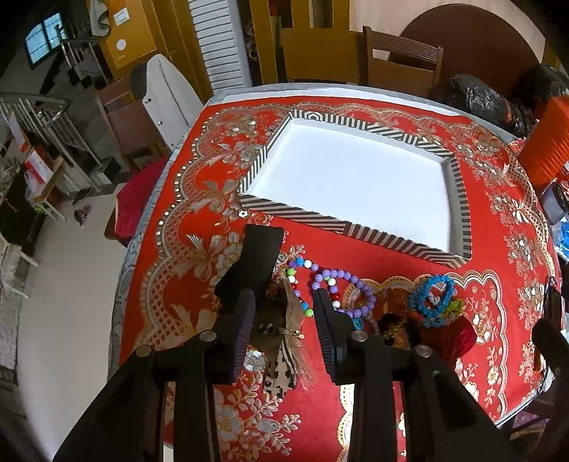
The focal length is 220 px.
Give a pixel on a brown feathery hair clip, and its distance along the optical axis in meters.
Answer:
(285,331), 0.205 meters

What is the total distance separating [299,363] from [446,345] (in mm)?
184

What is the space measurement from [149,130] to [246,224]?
892 mm

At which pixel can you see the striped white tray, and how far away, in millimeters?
(356,185), 316 millimeters

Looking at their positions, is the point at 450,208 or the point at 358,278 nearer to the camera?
the point at 358,278

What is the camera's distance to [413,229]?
0.899 feet

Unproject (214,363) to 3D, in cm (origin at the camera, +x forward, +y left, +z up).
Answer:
(6.7, 2.6, -4.5)

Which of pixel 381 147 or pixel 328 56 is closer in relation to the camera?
pixel 381 147

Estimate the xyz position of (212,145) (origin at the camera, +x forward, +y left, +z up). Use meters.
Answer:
(0.396, 0.145, 0.187)

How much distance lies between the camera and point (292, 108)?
44.1 cm

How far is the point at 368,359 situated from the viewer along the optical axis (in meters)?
0.063

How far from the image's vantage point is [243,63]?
852mm

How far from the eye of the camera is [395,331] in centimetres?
20.3

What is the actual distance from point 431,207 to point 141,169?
3.954ft

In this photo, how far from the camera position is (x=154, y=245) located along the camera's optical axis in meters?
0.297

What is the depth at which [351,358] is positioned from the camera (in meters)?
0.071

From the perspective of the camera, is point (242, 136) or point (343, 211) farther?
point (242, 136)

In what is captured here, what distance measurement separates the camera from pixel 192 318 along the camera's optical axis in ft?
0.799

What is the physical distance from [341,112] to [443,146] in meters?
0.249
